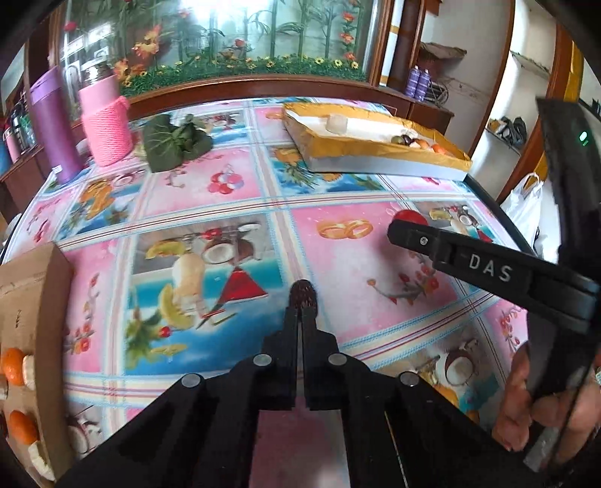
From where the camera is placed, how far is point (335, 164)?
251 mm

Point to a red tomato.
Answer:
[409, 217]

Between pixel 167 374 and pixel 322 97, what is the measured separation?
4.321ft

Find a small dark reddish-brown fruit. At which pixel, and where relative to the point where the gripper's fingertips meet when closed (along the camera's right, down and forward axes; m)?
[302,294], offset (0.003, -0.006, 0.027)

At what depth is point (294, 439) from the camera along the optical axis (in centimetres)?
9.7

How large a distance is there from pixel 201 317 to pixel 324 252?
105mm

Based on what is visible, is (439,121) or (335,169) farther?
(439,121)

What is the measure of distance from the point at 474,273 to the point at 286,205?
0.568ft

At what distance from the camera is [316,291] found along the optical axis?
0.527 ft

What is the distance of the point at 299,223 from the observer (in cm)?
20.1

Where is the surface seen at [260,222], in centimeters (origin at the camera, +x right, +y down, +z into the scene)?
(-3.4, -2.7, 19.8)

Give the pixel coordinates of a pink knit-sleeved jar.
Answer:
[107,124]

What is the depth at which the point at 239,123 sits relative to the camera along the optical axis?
34.8 cm

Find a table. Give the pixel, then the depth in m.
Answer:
(240, 210), 0.205 m

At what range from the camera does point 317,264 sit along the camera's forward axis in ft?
0.58

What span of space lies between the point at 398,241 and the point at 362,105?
0.45 meters

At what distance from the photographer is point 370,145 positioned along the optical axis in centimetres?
23.2

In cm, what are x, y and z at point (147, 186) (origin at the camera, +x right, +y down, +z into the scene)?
(-18.1, -7.8, 22.3)

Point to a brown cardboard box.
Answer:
[38,300]

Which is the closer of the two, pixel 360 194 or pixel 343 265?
pixel 343 265

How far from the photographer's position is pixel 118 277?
5.79 inches

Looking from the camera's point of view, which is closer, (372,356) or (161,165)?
(372,356)
